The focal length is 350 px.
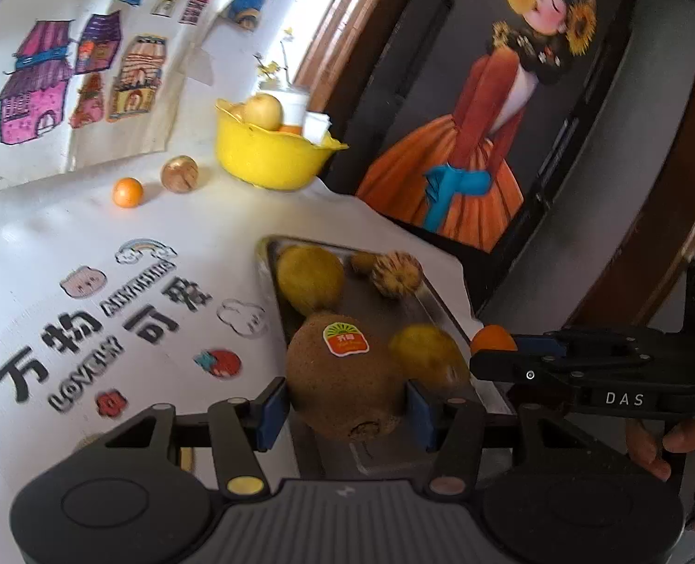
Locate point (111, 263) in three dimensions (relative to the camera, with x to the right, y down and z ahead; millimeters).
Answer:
(-191, -18, 232)

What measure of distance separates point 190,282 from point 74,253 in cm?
11.0

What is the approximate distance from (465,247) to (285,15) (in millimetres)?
917

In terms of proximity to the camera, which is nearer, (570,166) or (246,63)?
(246,63)

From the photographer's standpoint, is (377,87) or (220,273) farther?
(377,87)

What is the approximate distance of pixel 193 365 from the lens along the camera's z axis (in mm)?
196

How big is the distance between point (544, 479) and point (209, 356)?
0.203 meters

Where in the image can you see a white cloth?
[42,241]

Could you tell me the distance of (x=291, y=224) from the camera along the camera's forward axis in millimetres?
433

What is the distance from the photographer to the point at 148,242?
276mm

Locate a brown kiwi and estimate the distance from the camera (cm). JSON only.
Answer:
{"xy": [344, 375], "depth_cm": 12.9}

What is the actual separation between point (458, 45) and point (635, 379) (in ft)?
2.952

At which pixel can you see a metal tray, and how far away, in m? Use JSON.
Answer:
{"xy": [441, 306], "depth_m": 0.366}

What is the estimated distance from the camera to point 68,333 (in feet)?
0.533

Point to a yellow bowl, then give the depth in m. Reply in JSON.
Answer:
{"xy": [269, 159], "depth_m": 0.442}

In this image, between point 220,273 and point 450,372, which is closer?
point 450,372

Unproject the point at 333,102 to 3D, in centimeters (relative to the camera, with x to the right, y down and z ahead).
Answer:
(-3.2, -41.6, 71.9)

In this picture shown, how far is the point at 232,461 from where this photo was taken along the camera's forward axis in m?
0.065

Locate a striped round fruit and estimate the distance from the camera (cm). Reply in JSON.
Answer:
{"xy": [180, 173], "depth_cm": 35.9}

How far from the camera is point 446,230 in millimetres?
1070

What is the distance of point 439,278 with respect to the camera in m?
0.495

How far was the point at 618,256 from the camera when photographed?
0.741 m
